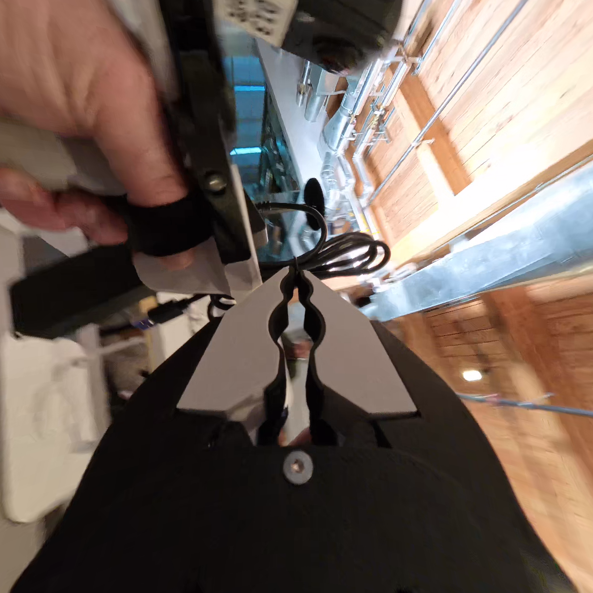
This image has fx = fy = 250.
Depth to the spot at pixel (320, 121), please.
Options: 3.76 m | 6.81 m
3.76 m
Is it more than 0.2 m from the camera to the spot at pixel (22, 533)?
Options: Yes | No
Yes
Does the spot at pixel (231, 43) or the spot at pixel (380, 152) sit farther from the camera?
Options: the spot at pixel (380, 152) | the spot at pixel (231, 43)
the spot at pixel (231, 43)
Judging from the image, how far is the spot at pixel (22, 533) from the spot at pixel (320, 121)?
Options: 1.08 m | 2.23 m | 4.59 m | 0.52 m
4.59 m
